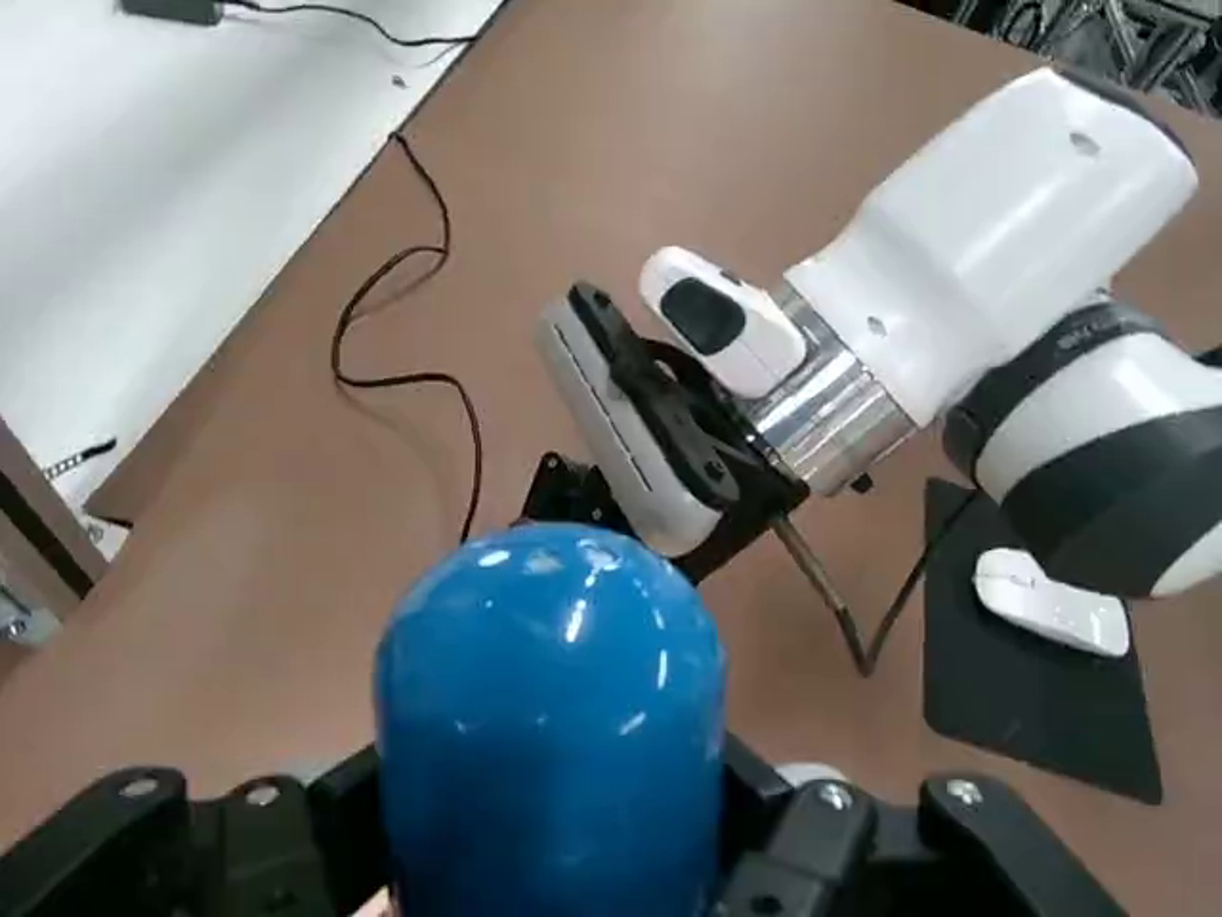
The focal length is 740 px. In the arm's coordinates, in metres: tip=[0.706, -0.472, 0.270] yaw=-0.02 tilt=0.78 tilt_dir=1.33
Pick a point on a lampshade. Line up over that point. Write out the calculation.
Lampshade: at (550, 717)
Spot straight below the gripper: (575, 709)
Gap right in the picture ≈ -0.011 m
Gap up in the picture ≈ -0.018 m
Picture right, in the arm's axes = (cos(yaw), sin(yaw)) = (cos(-0.02), sin(-0.02)) = (1.000, -0.020)
Picture up, in the arm's axes = (-sin(yaw), cos(yaw)) = (0.020, 1.000)
Move = gap right × picture right + gap up × picture up = -0.011 × (1.000, -0.020) + (-0.018) × (0.020, 1.000) = (-0.011, -0.018) m
Goal = tip + move = (0.706, -0.472) + (-0.011, -0.018) = (0.695, -0.490) m
Length of the move = √((-0.011)² + (-0.018)²) = 0.021 m
Lined up to begin with (within 0.02 m)? 0.021 ≥ 0.02, so no
